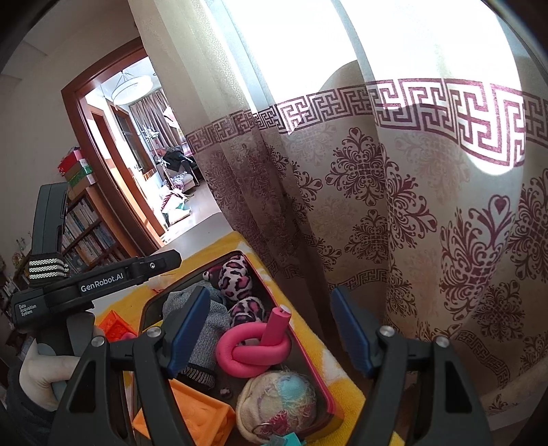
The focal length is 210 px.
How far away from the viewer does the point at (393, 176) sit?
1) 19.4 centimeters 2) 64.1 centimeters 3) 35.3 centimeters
1
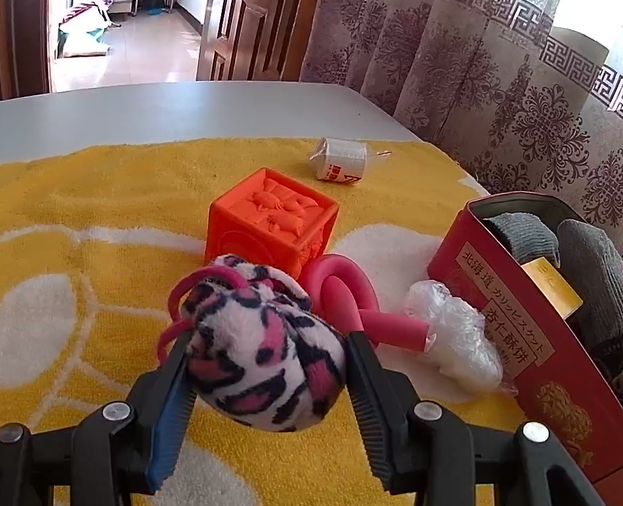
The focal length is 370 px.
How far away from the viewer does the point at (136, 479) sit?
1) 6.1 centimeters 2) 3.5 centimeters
1
